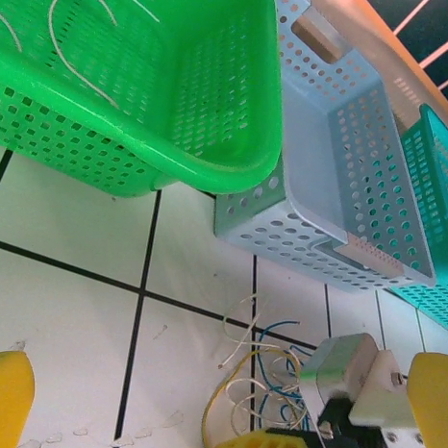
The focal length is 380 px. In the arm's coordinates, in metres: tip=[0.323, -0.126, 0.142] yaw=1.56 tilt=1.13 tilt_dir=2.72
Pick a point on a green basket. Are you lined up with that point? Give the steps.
Green basket: at (188, 67)
Where the gripper would land, going straight down: (36, 406)
Gap right in the image ~ 0.055 m
Gap up in the image ~ 0.265 m
Image right, in the arm's axes = (cos(yaw), sin(yaw)) = (cos(1.56), sin(1.56)) = (0.011, 1.000)
Image up, in the arm's axes = (-sin(yaw), cos(yaw)) = (-1.000, 0.011)
Move = gap right * image right + gap up * image up = 0.055 * (0.011, 1.000) + 0.265 * (-1.000, 0.011) = (-0.264, 0.058) m
Goal = tip + move = (0.323, -0.126) + (-0.264, 0.058) = (0.059, -0.068) m
Length of the move = sqrt((-0.264)**2 + 0.058**2) = 0.270 m
Lined up (within 0.02 m)? 0.270 >= 0.02, so no
